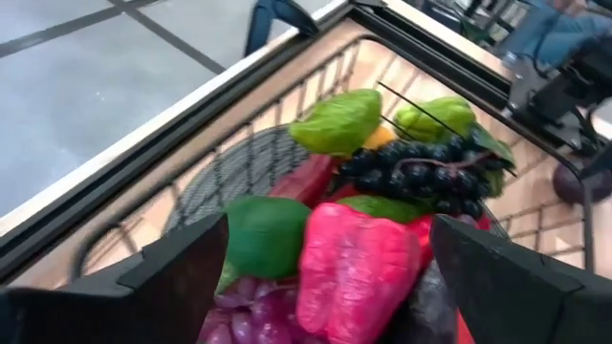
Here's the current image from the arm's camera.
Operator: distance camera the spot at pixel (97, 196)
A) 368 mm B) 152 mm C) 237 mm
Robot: C) 237 mm
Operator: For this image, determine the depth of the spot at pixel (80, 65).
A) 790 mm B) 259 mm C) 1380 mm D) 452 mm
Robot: C) 1380 mm
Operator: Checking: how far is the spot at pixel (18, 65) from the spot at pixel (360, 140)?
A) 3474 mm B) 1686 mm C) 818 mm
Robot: B) 1686 mm
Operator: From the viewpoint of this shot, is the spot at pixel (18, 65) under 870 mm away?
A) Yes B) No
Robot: B) No
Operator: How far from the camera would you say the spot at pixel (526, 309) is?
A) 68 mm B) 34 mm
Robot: A) 68 mm
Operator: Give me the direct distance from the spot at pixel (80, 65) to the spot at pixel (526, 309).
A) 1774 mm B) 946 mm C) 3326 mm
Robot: A) 1774 mm
